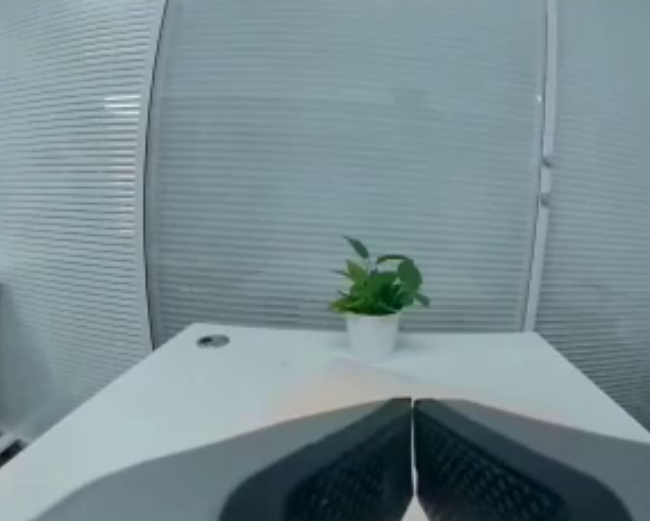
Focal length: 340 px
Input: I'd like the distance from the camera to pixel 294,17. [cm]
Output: 78.9
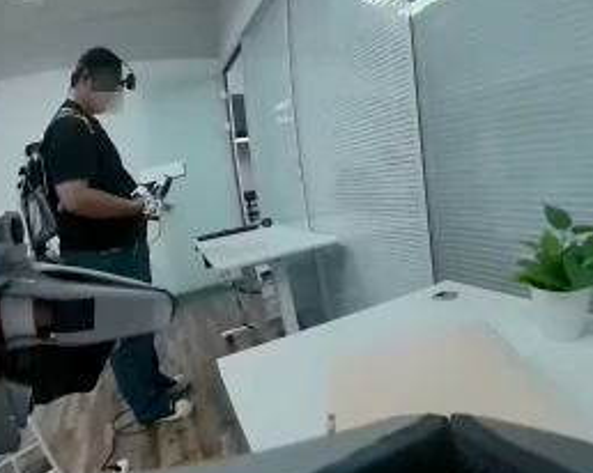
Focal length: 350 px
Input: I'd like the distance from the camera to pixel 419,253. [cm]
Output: 119.9
